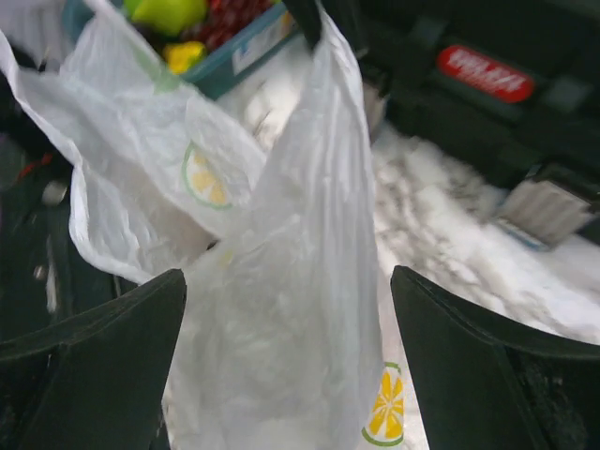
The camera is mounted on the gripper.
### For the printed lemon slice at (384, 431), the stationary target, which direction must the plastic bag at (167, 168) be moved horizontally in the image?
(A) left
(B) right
B

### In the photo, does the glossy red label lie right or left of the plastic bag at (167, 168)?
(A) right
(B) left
A

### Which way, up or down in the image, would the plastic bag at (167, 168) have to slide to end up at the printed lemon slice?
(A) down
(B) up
A

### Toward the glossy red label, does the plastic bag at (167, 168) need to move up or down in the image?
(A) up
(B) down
A

